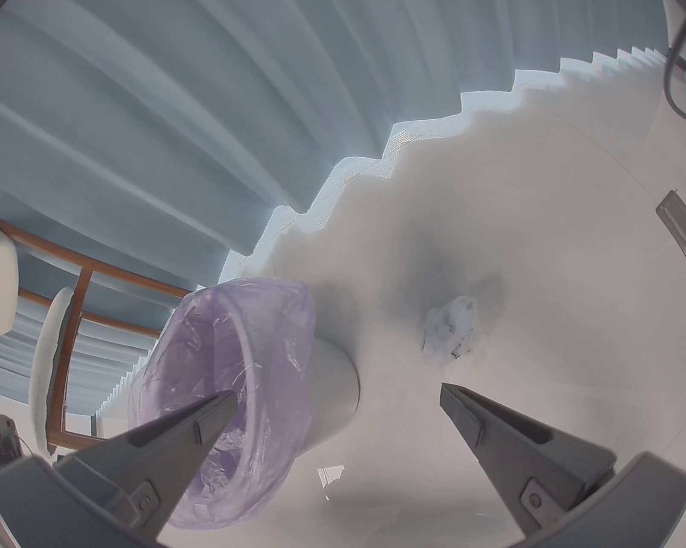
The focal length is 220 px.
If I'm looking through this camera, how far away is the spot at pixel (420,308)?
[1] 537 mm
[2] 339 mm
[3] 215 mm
[2] 339 mm
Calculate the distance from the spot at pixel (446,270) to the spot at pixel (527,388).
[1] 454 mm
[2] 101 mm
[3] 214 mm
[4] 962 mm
[3] 214 mm
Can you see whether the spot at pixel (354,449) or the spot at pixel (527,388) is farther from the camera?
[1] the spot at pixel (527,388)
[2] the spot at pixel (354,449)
[2] the spot at pixel (354,449)
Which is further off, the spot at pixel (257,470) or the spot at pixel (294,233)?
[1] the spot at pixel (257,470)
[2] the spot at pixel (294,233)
[2] the spot at pixel (294,233)
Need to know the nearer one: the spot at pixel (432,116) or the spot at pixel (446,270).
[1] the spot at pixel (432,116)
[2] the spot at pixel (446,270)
[2] the spot at pixel (446,270)
